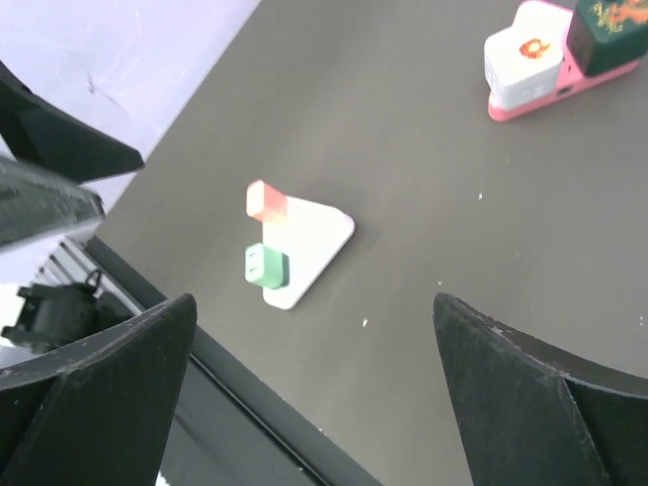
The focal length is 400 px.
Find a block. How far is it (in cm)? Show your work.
Location: (266, 203)
Opposite edges: (247, 194), (285, 213)
Size in the image = √((285 − 247)² + (213 − 194)²) = 42 px
Actual size ≈ 5.0 cm
Depth = focal length × actual size / size in the image = 400 × 5.0 / 42 = 47.6 cm
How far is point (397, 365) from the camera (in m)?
0.40
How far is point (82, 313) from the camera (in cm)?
47.5
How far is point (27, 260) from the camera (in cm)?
72.7
